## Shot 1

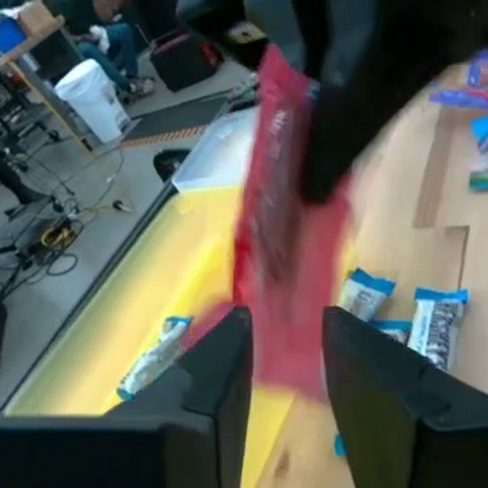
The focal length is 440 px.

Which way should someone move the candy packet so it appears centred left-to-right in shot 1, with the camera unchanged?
Left
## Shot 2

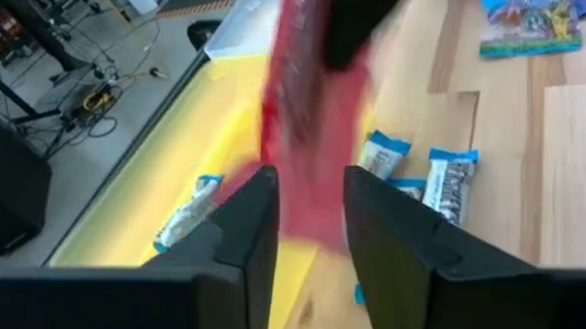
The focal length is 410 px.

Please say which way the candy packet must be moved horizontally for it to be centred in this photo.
Left
